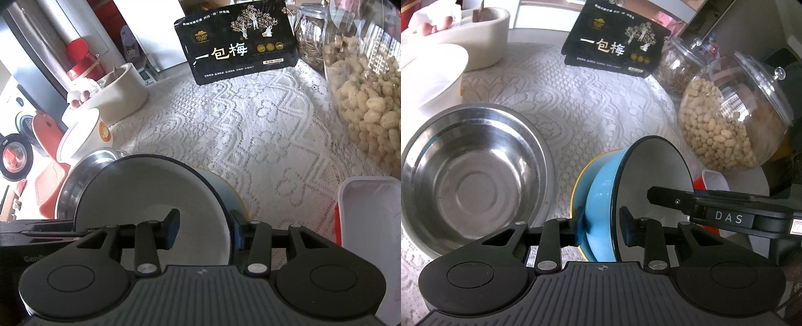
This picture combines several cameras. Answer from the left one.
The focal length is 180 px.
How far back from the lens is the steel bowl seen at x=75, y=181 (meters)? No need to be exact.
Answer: 0.31 m
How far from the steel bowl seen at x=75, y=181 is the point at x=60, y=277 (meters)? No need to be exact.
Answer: 0.34 m
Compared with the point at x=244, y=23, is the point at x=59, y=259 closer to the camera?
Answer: Yes
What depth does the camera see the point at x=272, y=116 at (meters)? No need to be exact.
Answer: 0.28 m
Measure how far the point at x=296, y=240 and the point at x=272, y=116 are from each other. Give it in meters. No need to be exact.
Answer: 0.25 m
